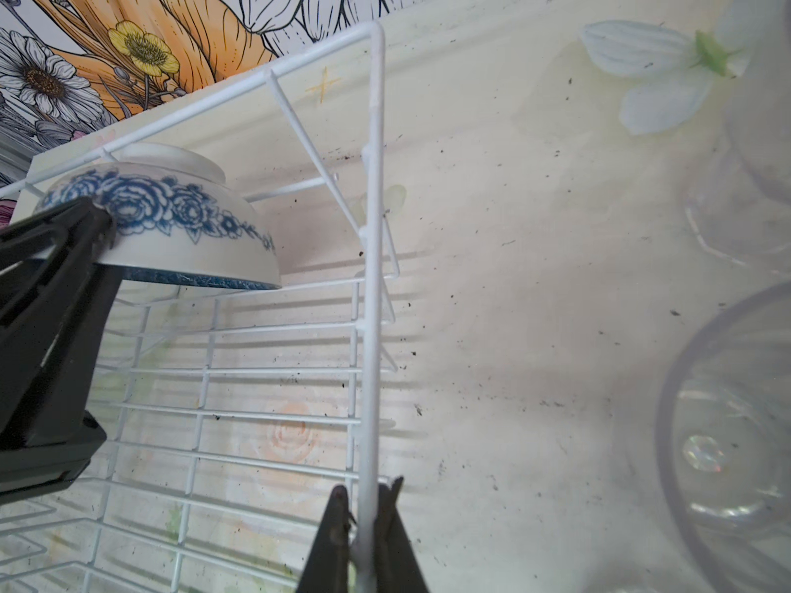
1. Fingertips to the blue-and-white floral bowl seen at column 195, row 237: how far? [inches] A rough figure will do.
4 inches
